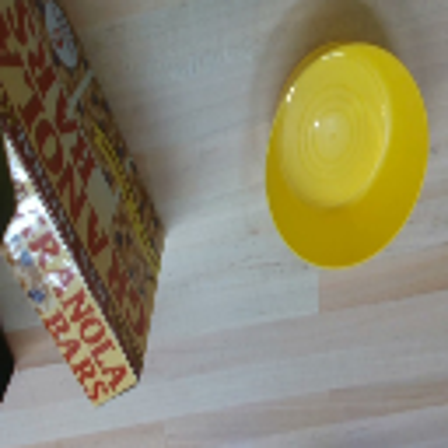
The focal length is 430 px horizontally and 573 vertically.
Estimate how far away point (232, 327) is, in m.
0.406
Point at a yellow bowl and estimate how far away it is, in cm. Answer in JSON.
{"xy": [348, 162], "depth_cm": 33.5}
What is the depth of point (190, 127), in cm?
33.1
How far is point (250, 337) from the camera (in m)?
0.411
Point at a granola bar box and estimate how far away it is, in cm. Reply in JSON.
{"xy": [106, 229], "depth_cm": 26.9}
